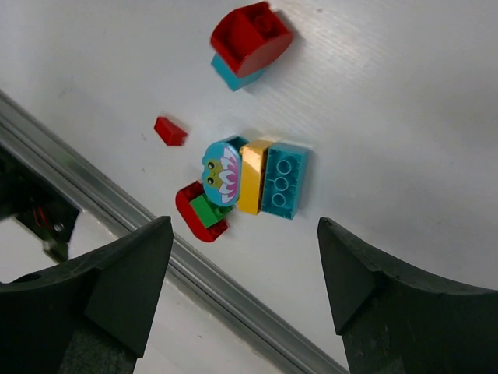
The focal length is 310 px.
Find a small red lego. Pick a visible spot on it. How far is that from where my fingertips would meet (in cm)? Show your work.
Where the fingertips would meet: at (243, 224), depth ≈ 14.9 cm
Small red lego: at (170, 132), depth ≈ 31.0 cm
Forward = object depth − fingertip depth = 31.0 − 14.9 = 16.1 cm
Right of the fingertips ≈ -8.1 cm
Down from the fingertips ≈ -7.2 cm
Straight-line distance = √(forward² + right² + down²) = √(16.1² + (-8.1)² + (-7.2)²) = 19.4 cm
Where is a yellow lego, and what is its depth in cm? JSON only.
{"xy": [254, 152], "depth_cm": 26.3}
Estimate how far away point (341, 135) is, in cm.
26.2
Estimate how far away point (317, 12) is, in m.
0.24
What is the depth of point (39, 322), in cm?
6.0
